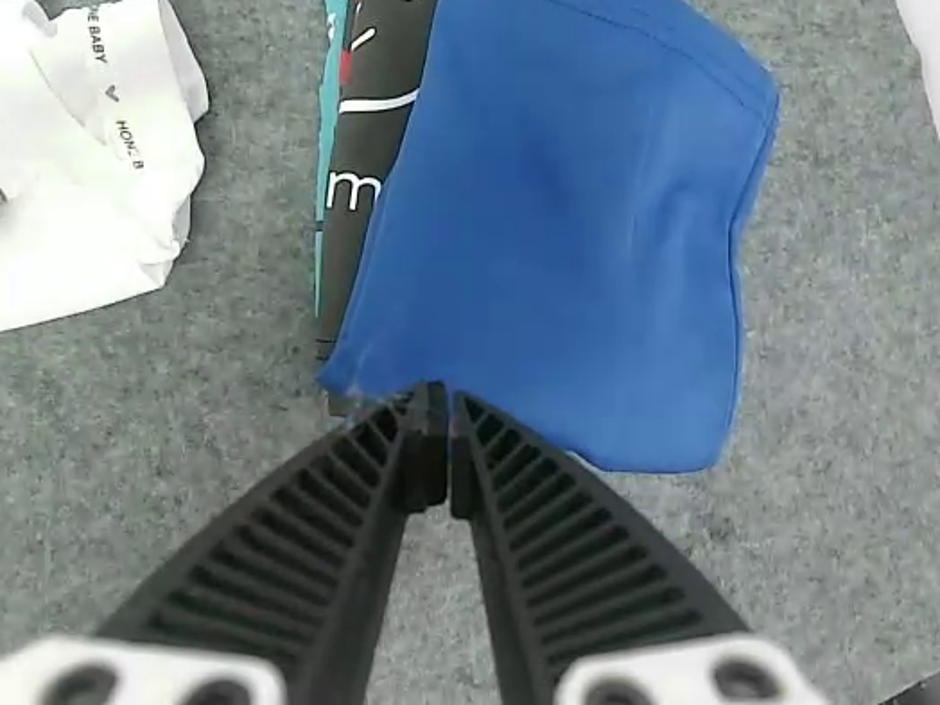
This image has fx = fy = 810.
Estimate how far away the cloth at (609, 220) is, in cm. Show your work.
True size ≈ 12.9 cm
Endpoints: (401, 154), (732, 260)
Size in the image = √((732 − 401)² + (260 − 154)²) = 348 px
Distance = focal length × true size / size in the image = 810 × 12.9 / 348 = 30.0 cm
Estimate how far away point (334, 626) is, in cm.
8.0
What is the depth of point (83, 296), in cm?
29.9
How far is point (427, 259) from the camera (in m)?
0.273
